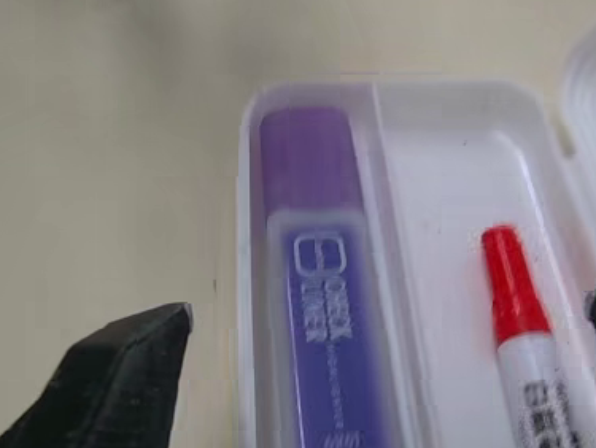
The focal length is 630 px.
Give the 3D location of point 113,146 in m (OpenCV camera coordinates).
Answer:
(-0.054, -0.023, 0.188)

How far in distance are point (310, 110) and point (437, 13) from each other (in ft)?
0.260

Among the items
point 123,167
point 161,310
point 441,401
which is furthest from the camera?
point 123,167

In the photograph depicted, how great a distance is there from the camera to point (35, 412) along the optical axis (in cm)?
6.8

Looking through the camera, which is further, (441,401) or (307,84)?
(307,84)

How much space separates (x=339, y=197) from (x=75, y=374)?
10.3 centimetres

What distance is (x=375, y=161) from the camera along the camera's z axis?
0.185 meters

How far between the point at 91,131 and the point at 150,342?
0.123 meters

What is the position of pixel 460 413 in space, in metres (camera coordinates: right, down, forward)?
(0.038, 0.045, 0.145)

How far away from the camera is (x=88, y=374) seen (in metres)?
0.073

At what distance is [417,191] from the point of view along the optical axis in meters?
0.180

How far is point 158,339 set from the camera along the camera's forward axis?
0.088 m

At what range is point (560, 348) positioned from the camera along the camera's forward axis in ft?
0.504

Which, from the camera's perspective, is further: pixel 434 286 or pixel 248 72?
pixel 248 72

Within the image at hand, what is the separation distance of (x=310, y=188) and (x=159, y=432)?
9.3 cm

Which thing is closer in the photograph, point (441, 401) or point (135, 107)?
point (441, 401)

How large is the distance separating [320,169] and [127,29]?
0.306ft

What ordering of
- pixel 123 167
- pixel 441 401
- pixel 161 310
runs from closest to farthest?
pixel 161 310
pixel 441 401
pixel 123 167

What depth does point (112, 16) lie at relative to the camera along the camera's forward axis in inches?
8.68

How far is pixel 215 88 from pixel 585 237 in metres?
0.119

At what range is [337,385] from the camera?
0.137 meters

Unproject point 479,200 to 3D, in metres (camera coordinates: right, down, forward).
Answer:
(0.052, -0.007, 0.179)

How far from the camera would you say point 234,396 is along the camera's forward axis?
143 millimetres
